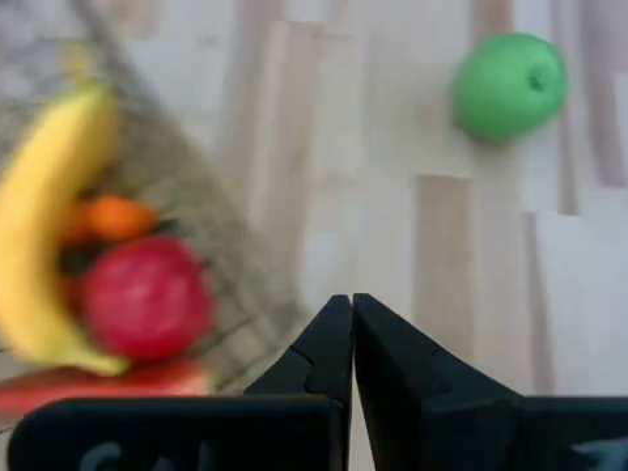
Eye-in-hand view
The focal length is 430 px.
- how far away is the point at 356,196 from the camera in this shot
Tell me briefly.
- Roughly 34.8 cm from the viewpoint.
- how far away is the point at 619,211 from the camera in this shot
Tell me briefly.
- Roughly 34.8 cm from the viewpoint.
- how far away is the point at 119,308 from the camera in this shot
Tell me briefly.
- Roughly 25.6 cm from the viewpoint.
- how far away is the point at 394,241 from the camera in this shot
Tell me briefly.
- Roughly 33.9 cm from the viewpoint.
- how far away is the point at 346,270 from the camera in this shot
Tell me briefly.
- Roughly 33.2 cm from the viewpoint.
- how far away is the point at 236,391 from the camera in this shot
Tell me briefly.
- Roughly 30.7 cm from the viewpoint.
